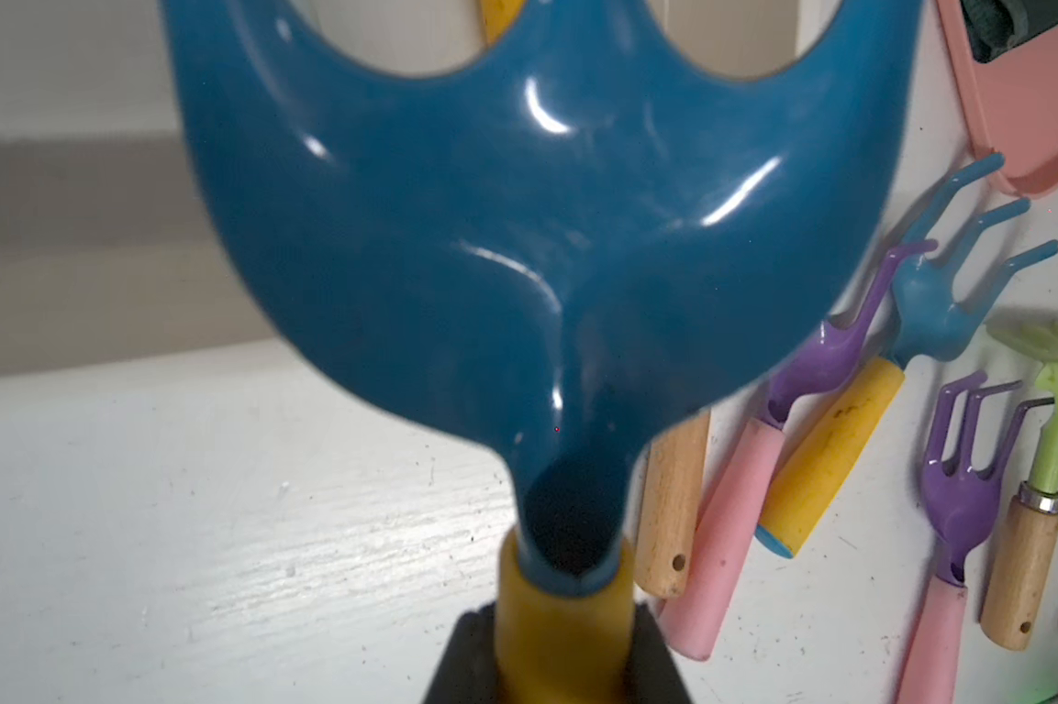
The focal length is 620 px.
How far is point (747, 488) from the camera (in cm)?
27.5
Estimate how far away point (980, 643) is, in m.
0.365
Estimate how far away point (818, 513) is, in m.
0.283
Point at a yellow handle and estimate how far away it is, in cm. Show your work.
Location: (808, 482)
Edge pixels: (766, 544), (889, 361)
Apparent span = √((889 - 766)² + (544 - 361)²) = 220 px
Real span ≈ 10.2 cm
Distance from the camera = focal length × real span / apparent span = 620 × 10.2 / 220 = 28.7 cm
